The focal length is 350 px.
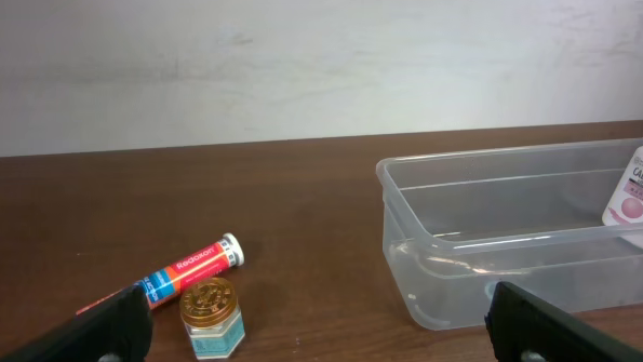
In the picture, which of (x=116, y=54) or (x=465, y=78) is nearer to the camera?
(x=116, y=54)

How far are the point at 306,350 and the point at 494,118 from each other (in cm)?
56.3

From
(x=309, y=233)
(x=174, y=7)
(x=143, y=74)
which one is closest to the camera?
(x=309, y=233)

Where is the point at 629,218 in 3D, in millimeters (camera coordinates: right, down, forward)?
(309, 38, 347)

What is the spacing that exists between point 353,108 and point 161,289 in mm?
428

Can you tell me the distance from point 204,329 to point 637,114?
858 millimetres

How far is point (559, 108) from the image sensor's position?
654 millimetres

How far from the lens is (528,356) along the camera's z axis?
0.08 meters

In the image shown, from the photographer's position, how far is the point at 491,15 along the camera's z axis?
1.830 ft

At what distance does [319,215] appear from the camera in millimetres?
426

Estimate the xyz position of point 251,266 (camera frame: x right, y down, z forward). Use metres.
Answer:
(-0.070, 0.085, 0.352)

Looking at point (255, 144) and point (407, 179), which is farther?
point (255, 144)

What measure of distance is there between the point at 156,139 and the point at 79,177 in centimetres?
12.9

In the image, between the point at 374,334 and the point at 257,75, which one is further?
the point at 257,75

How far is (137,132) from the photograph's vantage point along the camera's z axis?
590 mm

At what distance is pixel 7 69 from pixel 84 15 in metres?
0.15

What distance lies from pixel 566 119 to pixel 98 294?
2.601ft

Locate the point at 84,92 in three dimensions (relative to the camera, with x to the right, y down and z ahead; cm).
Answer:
(-37.2, -13.9, 54.8)

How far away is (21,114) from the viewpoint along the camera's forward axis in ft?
1.82

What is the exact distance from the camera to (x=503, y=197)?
366mm

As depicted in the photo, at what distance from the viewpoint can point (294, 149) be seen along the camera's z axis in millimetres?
589

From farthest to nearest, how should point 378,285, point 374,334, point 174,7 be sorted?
point 174,7 > point 378,285 > point 374,334

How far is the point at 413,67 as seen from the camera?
0.59 m
